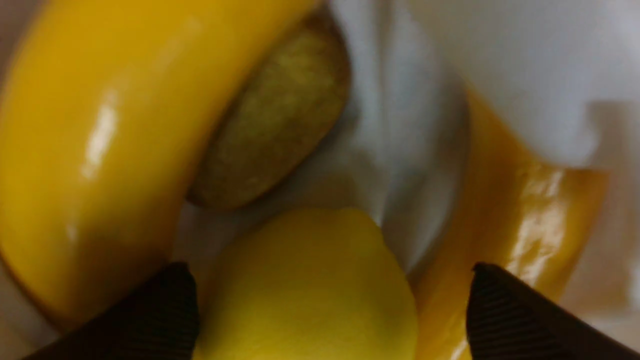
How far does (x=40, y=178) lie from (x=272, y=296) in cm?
5.6

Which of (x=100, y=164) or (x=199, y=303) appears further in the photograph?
(x=199, y=303)

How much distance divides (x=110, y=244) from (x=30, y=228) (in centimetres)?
1.5

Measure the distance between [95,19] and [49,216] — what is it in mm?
39

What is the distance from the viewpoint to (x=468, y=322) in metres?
0.120

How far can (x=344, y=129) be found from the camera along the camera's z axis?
15.5 centimetres

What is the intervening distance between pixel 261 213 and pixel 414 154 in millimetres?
57

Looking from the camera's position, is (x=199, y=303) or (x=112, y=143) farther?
(x=199, y=303)

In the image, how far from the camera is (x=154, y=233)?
0.102 meters

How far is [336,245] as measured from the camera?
0.399 feet

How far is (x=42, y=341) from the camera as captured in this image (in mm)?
98

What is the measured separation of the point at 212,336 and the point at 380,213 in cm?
7.4

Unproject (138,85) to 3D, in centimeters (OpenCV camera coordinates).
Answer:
(-3.5, -1.9, 8.6)

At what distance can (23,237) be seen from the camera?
0.091 m

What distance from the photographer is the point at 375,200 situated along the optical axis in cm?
16.1

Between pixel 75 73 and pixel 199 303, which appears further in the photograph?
pixel 199 303

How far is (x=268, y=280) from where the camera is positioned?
0.374 feet

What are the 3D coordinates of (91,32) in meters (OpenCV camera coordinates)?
(-0.042, -0.028, 0.083)

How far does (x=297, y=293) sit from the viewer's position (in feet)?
0.367

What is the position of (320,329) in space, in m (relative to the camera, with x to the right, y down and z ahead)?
(0.000, 0.034, 0.108)
